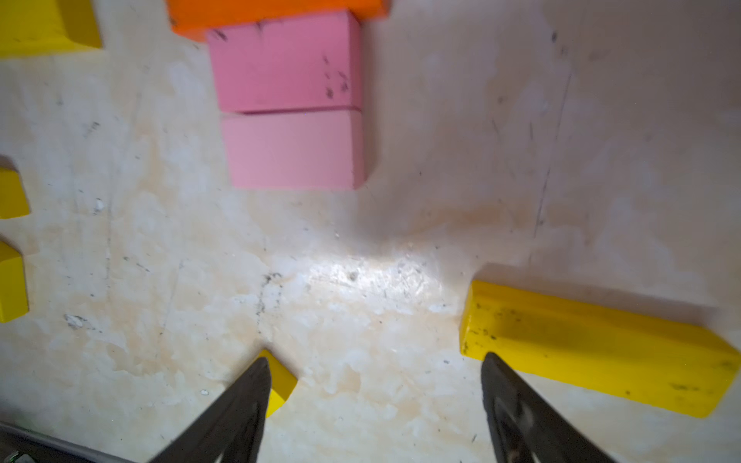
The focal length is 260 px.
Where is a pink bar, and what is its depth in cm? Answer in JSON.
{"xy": [284, 65], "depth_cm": 9.9}
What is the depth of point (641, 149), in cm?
9.2
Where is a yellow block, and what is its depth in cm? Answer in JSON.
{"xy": [657, 362], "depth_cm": 9.9}
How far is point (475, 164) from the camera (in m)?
0.106
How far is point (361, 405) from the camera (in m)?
0.160
